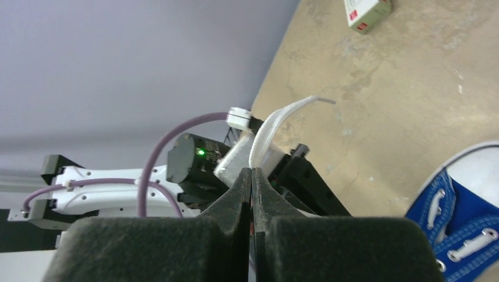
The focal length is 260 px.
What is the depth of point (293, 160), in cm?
23.9
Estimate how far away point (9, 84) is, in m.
0.565
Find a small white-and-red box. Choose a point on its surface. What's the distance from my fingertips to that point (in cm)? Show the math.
Where the fingertips would meet: at (251, 171), depth ≈ 15.0 cm
Small white-and-red box: at (365, 12), depth ≈ 36.7 cm
Forward = object depth - fingertip depth = 36.7 - 15.0 = 21.7 cm
Right of the fingertips ≈ 16.3 cm
Down from the fingertips ≈ -20.9 cm
Distance = sqrt(forward^2 + right^2 + down^2) = sqrt(21.7^2 + 16.3^2 + (-20.9)^2) = 34.3 cm
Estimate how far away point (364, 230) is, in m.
0.033
